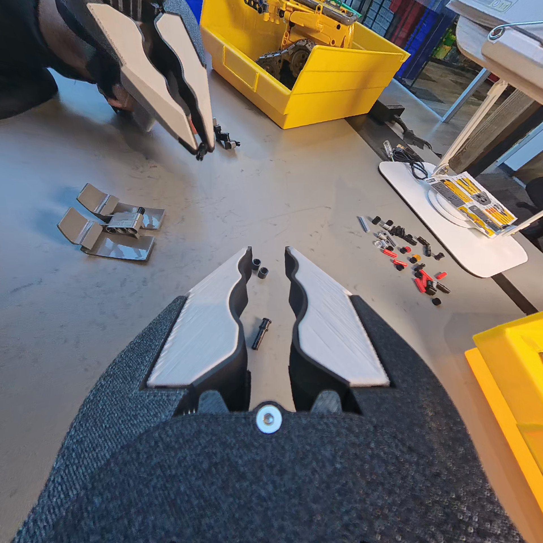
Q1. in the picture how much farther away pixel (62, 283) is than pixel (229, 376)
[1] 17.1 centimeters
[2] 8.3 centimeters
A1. 2

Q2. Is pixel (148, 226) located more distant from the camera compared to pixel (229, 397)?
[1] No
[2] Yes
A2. 2

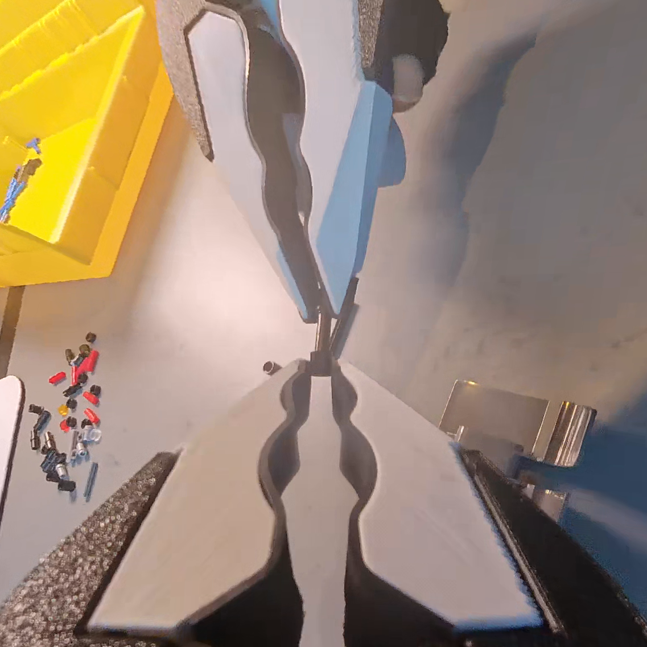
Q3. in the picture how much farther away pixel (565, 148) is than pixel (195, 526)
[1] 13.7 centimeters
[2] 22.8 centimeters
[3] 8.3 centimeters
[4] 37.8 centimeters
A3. 1

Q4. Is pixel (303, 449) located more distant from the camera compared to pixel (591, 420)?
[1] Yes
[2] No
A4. 1

